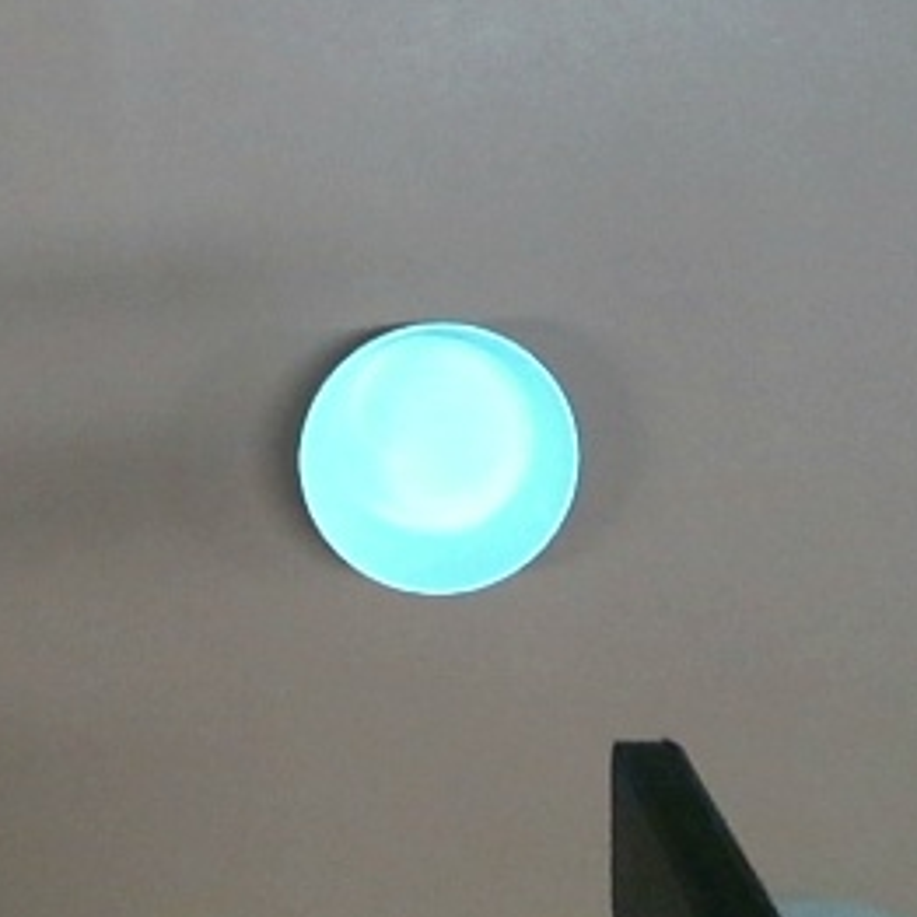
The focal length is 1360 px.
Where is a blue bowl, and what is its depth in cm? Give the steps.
Position in the image: (439, 460)
Edges: (343, 556), (538, 360)
Size in pixels = sqrt((538 - 343)^2 + (556 - 360)^2) = 276 px
True size: about 12.2 cm
Distance = focal length * true size / size in pixels = 1360 * 12.2 / 276 = 60.1 cm
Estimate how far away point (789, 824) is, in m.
0.64
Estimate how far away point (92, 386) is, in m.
0.62
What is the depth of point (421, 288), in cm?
60.9
